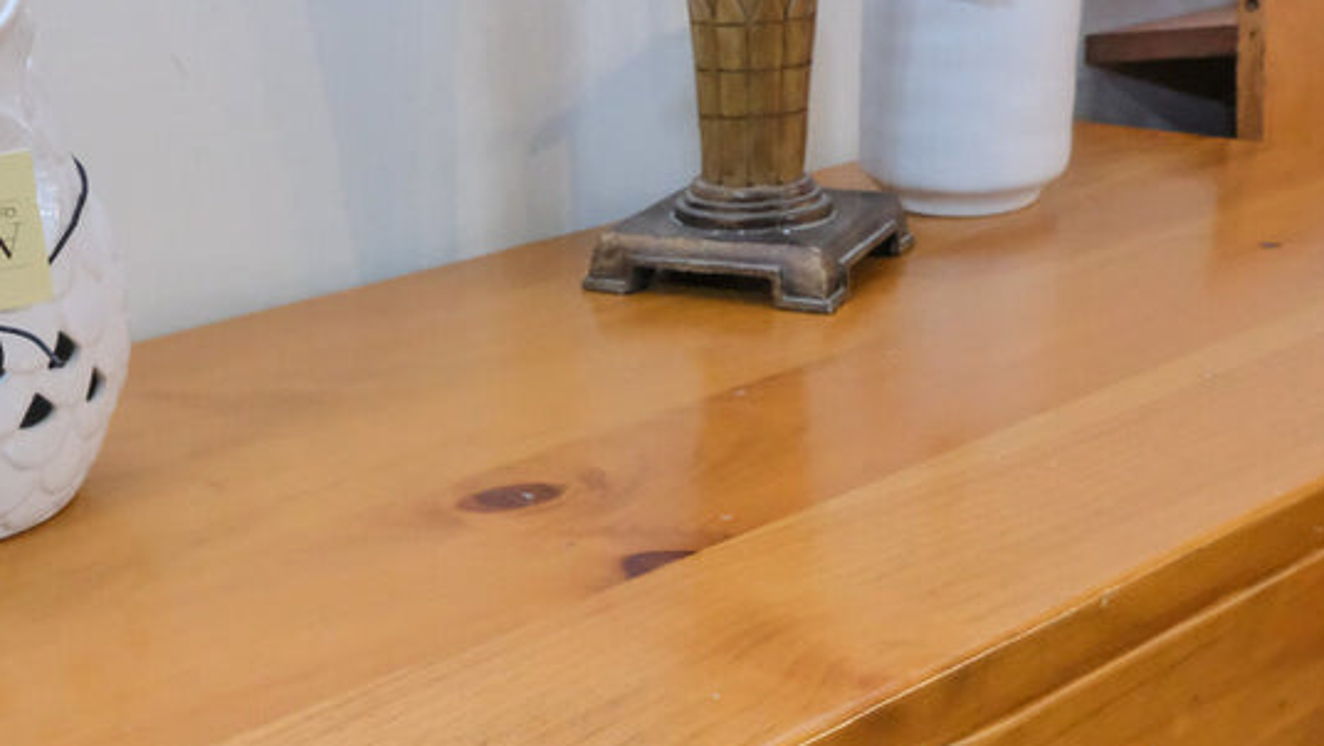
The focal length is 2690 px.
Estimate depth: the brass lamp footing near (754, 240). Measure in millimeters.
1048mm

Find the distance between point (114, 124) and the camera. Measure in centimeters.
103.2cm

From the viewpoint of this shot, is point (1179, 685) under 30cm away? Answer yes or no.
No

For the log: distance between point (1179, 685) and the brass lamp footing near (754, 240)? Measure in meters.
0.299m

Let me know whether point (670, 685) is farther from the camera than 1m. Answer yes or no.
No

